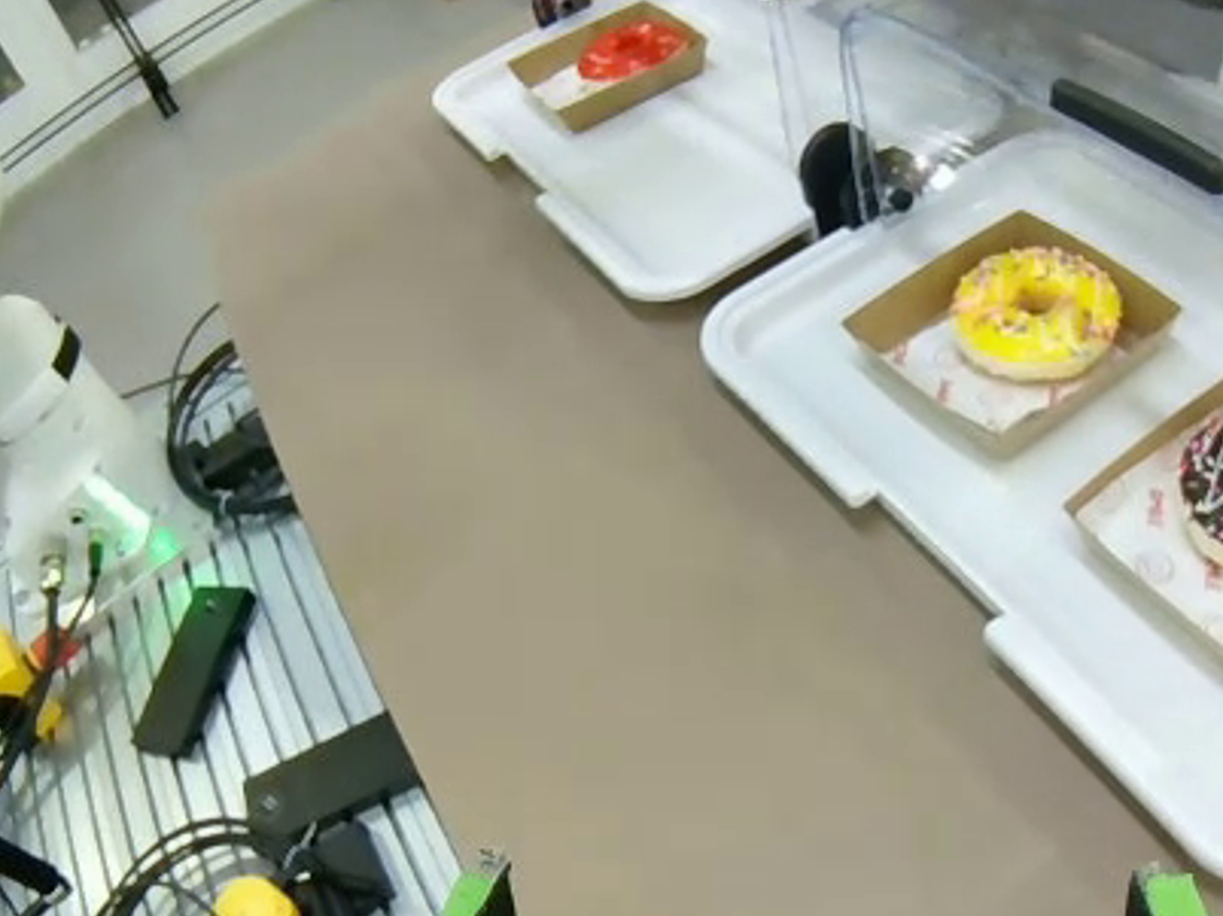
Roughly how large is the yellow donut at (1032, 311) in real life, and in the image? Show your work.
True size ≈ 9.3 cm
Edge pixels: (953, 313), (1121, 313)
Apparent size = 1121 - 953 = 168 px
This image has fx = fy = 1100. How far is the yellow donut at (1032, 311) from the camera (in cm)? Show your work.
Depth = focal length · true size / apparent size = 1100 · 9.3 / 168 = 60.9 cm
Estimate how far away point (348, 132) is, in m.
0.95
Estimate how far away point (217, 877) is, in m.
0.69
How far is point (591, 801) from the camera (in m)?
0.51
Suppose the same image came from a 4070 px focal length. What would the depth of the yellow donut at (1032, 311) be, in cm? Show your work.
Depth = focal length · true size / apparent size = 4070 · 9.3 / 168 = 225.3 cm
